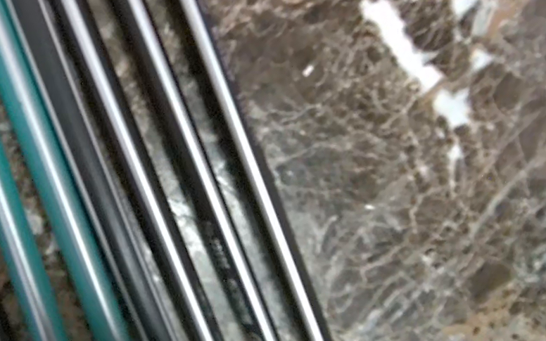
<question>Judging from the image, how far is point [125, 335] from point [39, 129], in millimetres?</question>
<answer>45 mm</answer>
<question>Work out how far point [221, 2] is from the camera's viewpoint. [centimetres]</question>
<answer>10.1 cm</answer>
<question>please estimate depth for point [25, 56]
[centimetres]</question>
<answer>8.1 cm</answer>
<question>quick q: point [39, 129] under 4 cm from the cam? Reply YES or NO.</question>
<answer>NO</answer>
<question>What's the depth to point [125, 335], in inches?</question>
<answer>3.8 in</answer>
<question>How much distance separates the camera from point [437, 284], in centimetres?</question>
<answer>14.0 cm</answer>
